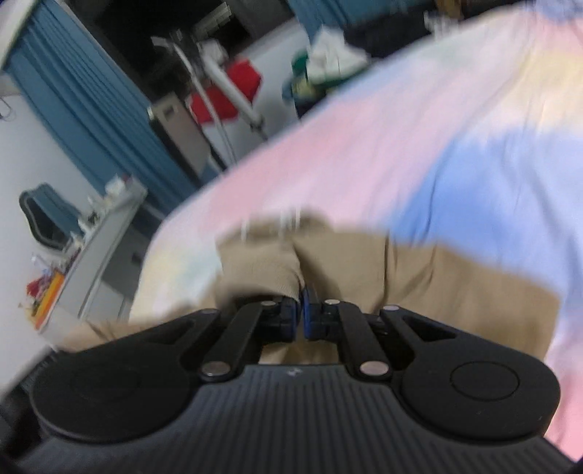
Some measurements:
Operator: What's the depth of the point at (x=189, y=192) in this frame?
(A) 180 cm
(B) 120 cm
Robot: (A)
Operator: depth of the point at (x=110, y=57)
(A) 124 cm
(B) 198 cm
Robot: (A)
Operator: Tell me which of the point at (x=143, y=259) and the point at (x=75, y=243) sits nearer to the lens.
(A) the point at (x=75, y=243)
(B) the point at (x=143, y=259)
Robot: (A)
